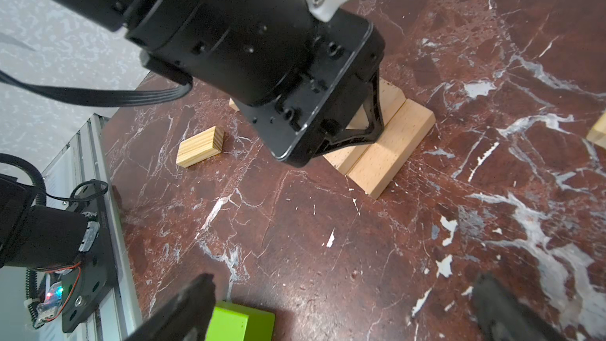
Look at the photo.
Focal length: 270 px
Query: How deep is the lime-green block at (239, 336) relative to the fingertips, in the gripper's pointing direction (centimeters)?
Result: About 4.1 cm along the axis.
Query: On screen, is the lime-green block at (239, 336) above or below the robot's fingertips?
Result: The lime-green block at (239, 336) appears below the robot's fingertips in the photo.
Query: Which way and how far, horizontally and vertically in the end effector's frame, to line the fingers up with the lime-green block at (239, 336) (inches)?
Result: It's 2.6 in left and 4.1 in down in the gripper's frame.
